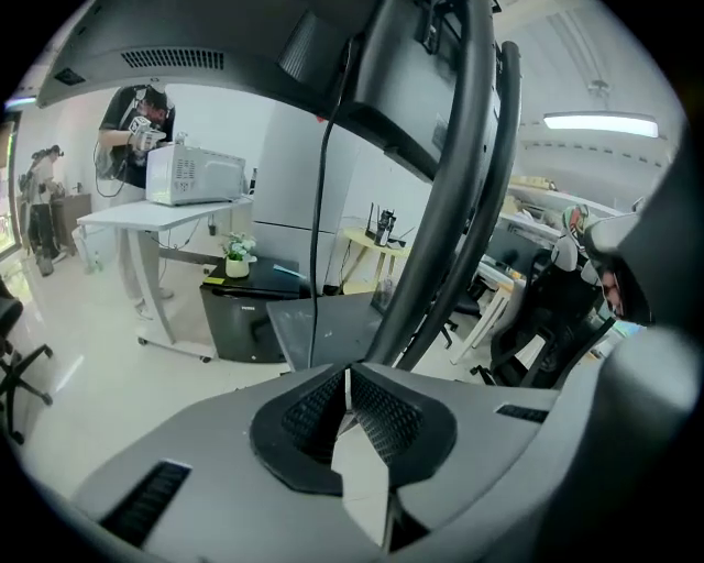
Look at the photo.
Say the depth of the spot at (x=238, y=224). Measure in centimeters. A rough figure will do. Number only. 132
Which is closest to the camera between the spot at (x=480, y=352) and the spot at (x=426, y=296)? spot at (x=426, y=296)
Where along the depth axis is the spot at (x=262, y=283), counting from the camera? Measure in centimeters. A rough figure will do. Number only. 73
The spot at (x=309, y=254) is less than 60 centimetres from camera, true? No
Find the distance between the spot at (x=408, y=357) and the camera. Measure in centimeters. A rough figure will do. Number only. 46
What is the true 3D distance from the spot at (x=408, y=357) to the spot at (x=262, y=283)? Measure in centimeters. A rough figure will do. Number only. 68
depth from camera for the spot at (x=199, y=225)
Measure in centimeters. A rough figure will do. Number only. 129
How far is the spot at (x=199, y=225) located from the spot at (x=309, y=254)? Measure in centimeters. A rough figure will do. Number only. 130
